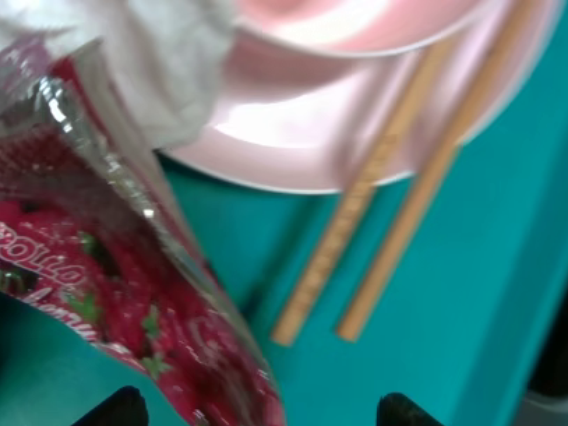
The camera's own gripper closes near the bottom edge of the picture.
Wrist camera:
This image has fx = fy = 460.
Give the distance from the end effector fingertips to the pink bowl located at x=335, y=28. 12.8 centimetres
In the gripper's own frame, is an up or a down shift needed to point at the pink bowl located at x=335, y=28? up
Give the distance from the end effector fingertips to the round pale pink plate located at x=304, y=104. 10.4 centimetres
